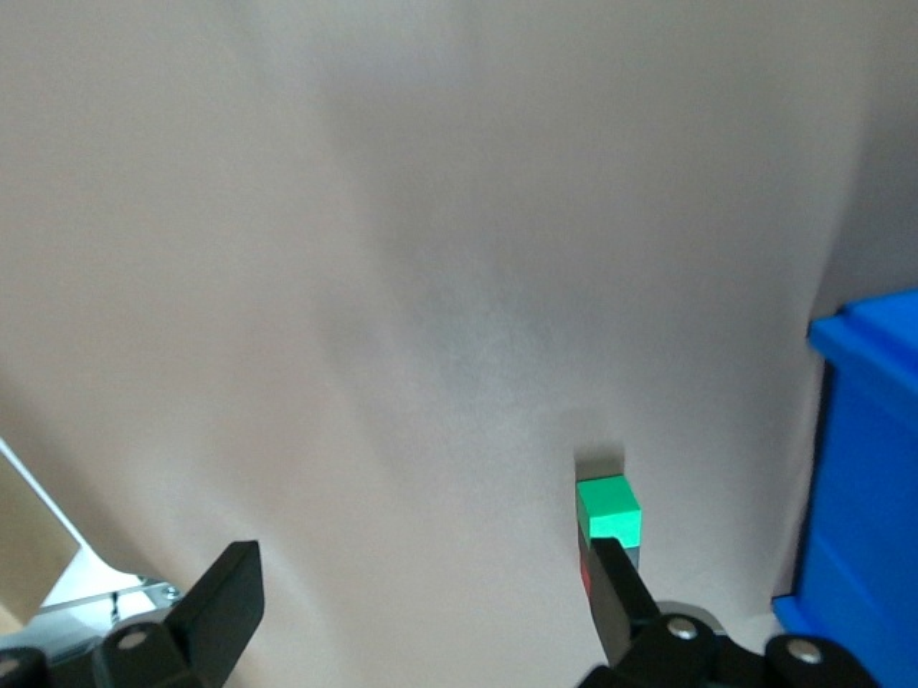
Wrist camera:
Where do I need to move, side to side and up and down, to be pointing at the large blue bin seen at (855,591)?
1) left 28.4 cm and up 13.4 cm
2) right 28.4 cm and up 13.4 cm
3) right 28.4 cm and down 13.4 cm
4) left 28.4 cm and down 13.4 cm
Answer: 3
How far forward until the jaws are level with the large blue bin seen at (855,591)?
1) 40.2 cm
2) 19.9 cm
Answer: 2
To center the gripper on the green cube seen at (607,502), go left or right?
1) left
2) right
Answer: 2
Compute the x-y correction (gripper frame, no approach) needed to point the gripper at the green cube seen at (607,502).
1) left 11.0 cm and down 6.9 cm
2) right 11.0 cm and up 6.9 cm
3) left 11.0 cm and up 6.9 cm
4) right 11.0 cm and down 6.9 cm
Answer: 4
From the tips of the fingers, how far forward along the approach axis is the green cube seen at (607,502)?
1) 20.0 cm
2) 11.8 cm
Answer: 1
